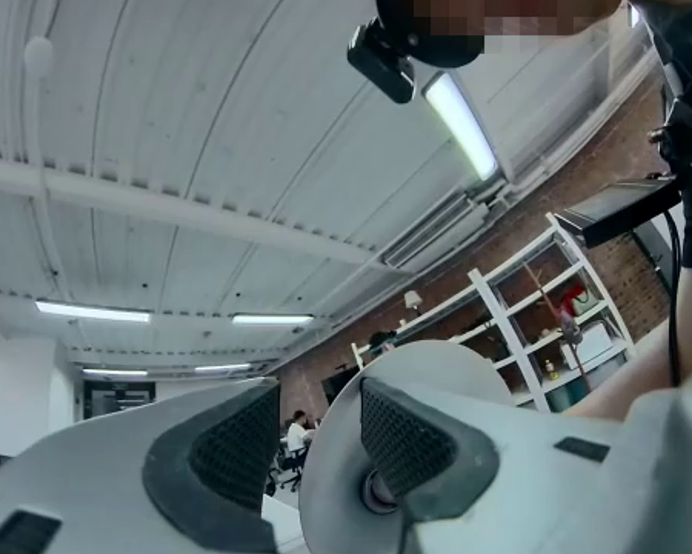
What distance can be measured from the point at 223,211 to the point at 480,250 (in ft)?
10.317

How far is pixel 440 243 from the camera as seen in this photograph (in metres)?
2.969

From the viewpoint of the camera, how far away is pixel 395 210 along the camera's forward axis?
2571 millimetres

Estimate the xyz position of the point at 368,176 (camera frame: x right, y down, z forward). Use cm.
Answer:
(21.5, -91.4, 200.6)

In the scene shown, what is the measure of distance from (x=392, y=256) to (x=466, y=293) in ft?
3.318

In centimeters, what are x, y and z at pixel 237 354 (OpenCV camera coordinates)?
(-239.4, 177.4, 471.5)

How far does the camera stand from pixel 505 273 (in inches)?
96.00

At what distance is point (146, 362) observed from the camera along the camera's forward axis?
349.9 centimetres

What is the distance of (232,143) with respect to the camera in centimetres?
131.6

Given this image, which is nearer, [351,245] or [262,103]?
[262,103]

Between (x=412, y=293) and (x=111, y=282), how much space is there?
3667mm

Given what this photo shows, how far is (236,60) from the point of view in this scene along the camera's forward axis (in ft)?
2.930

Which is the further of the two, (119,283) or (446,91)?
(119,283)

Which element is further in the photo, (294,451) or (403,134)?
(294,451)

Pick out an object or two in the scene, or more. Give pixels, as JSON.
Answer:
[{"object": "lamp shade", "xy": [337, 530]}]

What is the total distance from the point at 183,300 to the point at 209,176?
6.439 feet

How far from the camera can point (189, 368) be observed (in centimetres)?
407.6

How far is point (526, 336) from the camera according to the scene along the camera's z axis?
8.054 feet
